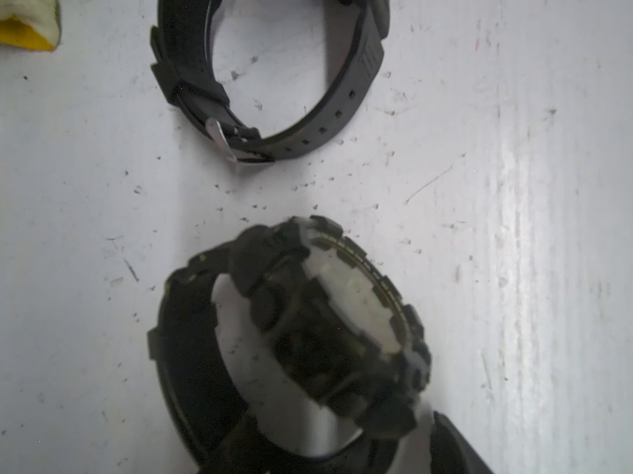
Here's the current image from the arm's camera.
How much up or down, in end-effector terms, separates the jaws' aim from the black rubber-strapped wristwatch at (183, 70), in meters?
up 0.096 m

From where this photo was taken, how far away is the black rubber-strapped wristwatch at (183, 70), in meters?
approximately 0.104 m

You're trying to reach the black rubber-strapped wristwatch at (183, 70). Move left or right?
left

